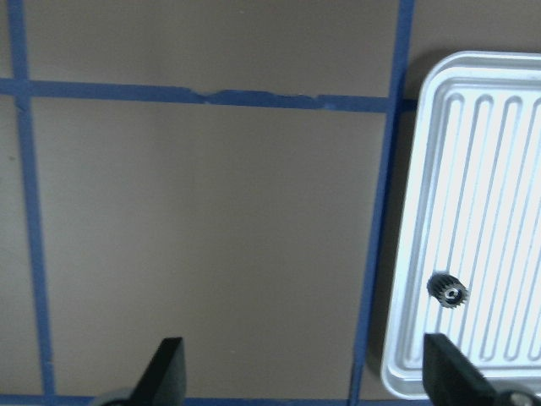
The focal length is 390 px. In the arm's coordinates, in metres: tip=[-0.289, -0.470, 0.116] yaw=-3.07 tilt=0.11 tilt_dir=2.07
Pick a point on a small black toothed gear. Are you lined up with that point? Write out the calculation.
Small black toothed gear: at (444, 287)
Where the gripper would land: (280, 245)
Gap right in the image: about 0.124 m
Gap up in the image: about -0.036 m
Image right, in the arm's axes = (cos(yaw), sin(yaw)) = (cos(-3.07), sin(-3.07)) = (-0.997, -0.072)
Image up, in the arm's axes = (-sin(yaw), cos(yaw)) = (0.072, -0.997)
Move = gap right * image right + gap up * image up = 0.124 * (-0.997, -0.072) + (-0.036) * (0.072, -0.997) = (-0.126, 0.027) m
New position = tip + move = (-0.289, -0.470) + (-0.126, 0.027) = (-0.415, -0.443) m
Distance to move = sqrt((-0.126)^2 + 0.027^2) = 0.129 m
Lined up (within 0.02 m)? 0.129 >= 0.02, so no
